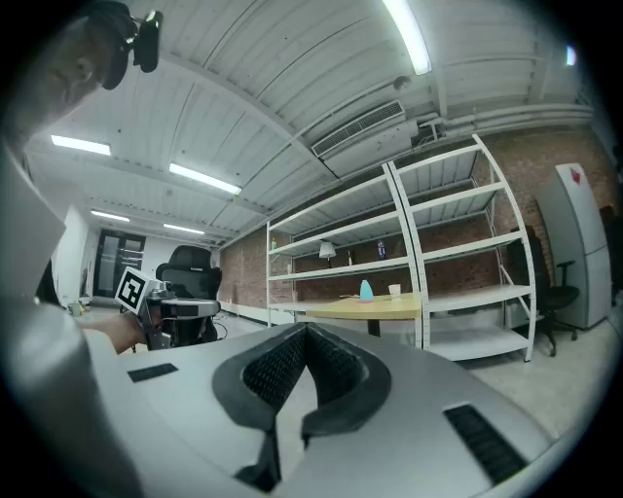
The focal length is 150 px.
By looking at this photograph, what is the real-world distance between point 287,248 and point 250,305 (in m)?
2.42

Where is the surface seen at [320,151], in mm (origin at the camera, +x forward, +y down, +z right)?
(1806, -1372, 166)

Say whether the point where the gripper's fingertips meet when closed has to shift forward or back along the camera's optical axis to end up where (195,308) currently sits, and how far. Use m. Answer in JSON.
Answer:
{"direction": "forward", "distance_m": 0.096}

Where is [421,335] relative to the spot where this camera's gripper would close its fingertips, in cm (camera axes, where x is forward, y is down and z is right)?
(81.4, 63.7, 92.6)

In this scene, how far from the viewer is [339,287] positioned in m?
2.16

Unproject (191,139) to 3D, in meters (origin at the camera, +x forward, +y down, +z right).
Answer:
(1.475, -1.603, -1.696)

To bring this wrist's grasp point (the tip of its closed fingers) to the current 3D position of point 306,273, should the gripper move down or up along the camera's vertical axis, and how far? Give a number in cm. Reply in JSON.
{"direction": "down", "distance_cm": 23.0}

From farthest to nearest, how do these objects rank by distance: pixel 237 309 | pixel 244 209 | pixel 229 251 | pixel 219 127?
1. pixel 229 251
2. pixel 237 309
3. pixel 244 209
4. pixel 219 127

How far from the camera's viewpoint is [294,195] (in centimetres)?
323.9

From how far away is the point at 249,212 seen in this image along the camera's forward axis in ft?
12.22

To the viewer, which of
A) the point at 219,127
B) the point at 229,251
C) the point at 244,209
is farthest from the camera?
the point at 229,251

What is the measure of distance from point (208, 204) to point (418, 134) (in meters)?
4.27

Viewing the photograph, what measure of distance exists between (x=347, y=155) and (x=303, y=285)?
2.23 meters

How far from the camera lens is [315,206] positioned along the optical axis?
184.9cm

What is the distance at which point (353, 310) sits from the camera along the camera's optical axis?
67.8cm

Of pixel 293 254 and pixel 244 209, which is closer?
pixel 293 254

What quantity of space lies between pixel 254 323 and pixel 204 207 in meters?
3.13

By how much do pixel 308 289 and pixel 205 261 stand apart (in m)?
1.82

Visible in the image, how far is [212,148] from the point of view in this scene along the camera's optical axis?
172.9 centimetres

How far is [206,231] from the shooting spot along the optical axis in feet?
13.21

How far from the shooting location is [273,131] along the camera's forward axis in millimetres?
1676

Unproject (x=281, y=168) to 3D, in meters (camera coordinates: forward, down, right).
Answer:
(2.400, -1.454, -0.480)

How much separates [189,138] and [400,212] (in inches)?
112.49

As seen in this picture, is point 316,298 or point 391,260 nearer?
point 391,260

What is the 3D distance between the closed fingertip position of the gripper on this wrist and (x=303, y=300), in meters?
2.59

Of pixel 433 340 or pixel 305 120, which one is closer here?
pixel 433 340

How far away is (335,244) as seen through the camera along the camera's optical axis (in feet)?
7.03
